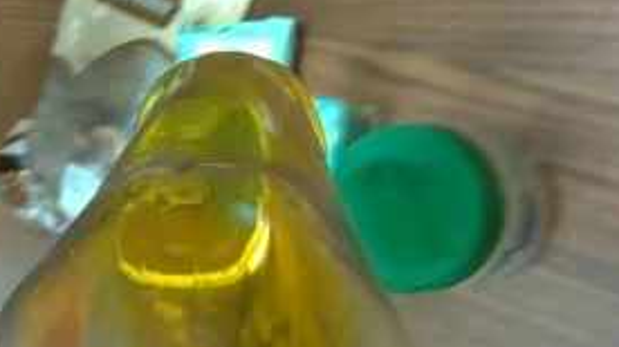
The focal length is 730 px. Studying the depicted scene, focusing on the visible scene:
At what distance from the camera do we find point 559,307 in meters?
0.33

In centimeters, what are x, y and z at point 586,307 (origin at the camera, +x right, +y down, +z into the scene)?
(11.7, 5.8, 32.7)

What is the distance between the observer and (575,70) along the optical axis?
1.095 ft

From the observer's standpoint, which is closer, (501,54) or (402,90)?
(501,54)

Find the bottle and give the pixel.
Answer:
(196,305)

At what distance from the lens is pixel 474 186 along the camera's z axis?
272 millimetres

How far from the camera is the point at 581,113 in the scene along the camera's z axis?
0.33 meters

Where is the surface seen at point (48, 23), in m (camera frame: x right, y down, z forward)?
(-0.200, -0.115, 0.540)

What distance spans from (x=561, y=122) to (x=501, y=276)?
7.4 centimetres

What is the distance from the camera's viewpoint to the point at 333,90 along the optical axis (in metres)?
0.40

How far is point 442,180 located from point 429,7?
4.96 inches

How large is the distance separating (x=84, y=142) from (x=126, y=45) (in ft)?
0.23

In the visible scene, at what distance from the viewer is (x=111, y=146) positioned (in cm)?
46.1

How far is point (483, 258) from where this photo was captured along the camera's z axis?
0.910 feet

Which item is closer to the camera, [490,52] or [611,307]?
[611,307]

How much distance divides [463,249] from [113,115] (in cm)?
27.1

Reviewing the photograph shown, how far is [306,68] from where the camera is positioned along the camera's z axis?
1.345ft
